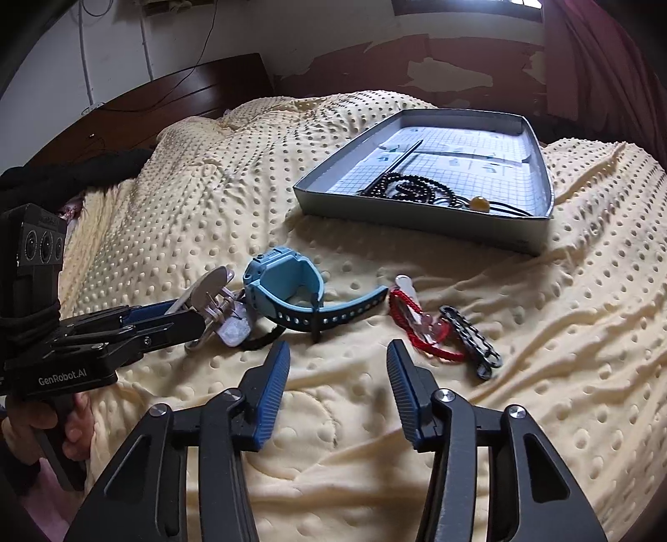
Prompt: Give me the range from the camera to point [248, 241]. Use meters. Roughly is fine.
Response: 0.25 m

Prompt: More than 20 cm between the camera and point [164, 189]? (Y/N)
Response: Y

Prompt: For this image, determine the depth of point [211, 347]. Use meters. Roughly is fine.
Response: 0.16 m

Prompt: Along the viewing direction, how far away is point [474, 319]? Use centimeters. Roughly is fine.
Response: 14 cm

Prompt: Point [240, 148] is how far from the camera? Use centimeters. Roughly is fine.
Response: 44 cm

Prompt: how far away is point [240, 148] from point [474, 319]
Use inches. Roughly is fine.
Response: 20 in

